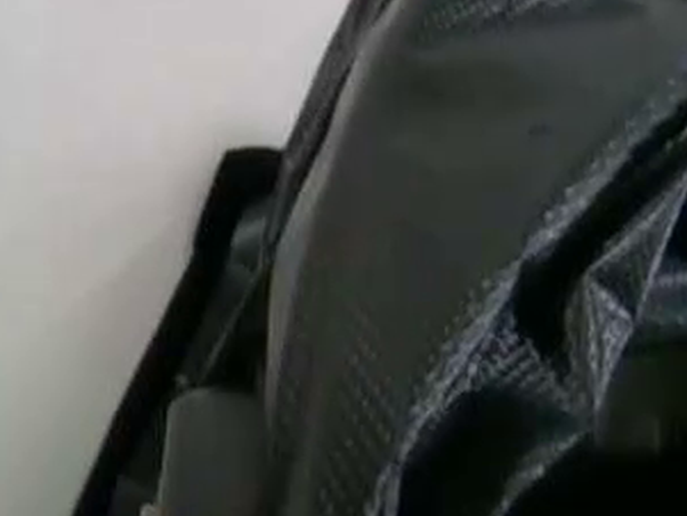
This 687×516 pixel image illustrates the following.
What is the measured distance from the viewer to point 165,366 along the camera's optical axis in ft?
1.375

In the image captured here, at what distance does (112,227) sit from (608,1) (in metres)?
0.335

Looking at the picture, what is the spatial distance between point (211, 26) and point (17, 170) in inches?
4.65

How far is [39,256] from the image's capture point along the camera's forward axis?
396 millimetres

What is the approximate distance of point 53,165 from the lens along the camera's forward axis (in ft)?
1.265

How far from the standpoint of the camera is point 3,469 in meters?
0.422

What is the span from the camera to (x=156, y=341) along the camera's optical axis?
1.392 feet

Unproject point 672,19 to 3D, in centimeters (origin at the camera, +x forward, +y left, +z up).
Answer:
(12.1, -4.7, 2.5)

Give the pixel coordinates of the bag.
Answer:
(569, 192)

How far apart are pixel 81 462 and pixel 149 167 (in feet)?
0.490

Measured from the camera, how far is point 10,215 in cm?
38.3

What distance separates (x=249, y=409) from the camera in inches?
4.53

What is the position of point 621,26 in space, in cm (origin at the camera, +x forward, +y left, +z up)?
(11.9, -3.9, 2.5)

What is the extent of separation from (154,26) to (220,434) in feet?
1.012

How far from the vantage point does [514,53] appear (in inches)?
4.58
